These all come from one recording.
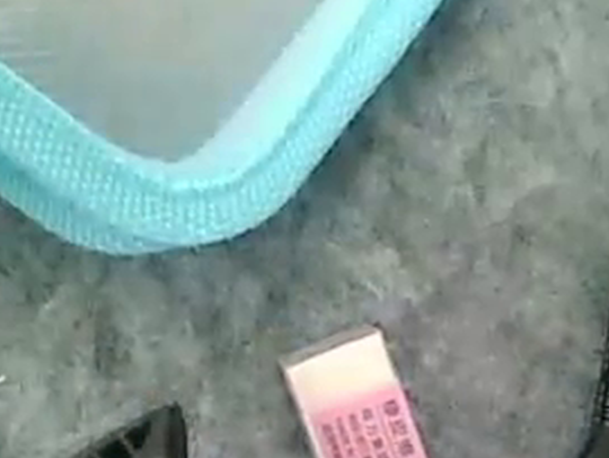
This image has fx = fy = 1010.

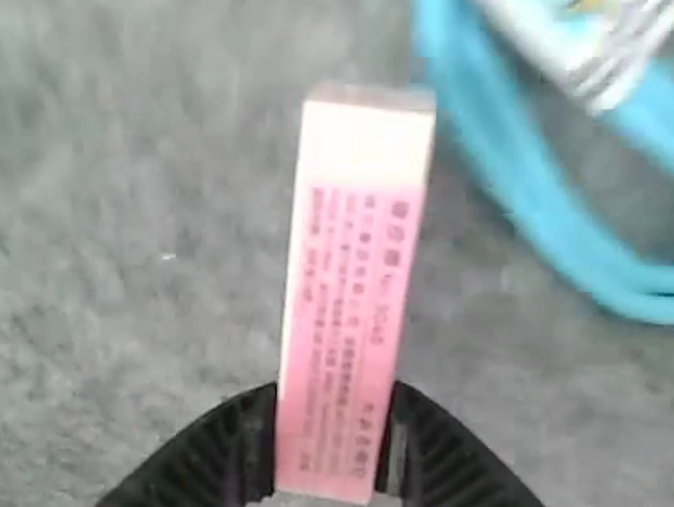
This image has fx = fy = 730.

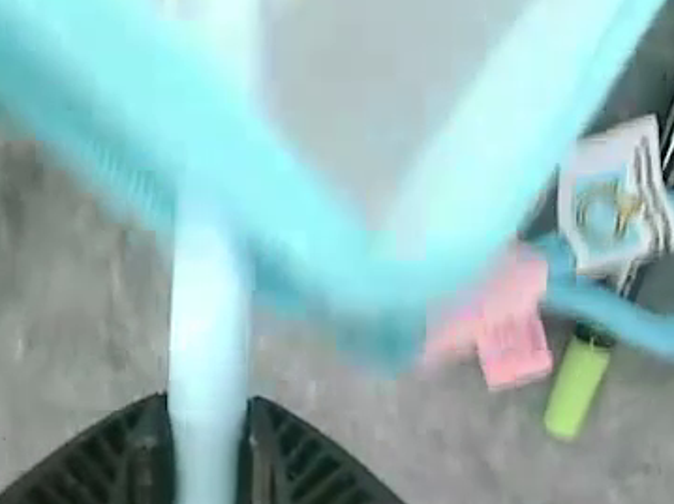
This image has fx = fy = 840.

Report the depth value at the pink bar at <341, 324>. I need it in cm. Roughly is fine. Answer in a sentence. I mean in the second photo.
The pink bar at <341, 324> sits about 11 cm away.

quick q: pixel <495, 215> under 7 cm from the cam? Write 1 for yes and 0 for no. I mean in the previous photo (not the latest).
0

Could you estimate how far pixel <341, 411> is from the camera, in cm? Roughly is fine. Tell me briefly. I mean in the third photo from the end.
16 cm.

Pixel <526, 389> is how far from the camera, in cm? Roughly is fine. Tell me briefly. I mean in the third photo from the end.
Somewhere near 18 cm.

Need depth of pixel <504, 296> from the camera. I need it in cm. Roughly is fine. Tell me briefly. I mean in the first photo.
Roughly 18 cm from the viewpoint.

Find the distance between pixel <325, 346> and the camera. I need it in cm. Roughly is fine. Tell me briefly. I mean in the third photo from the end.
17 cm or so.

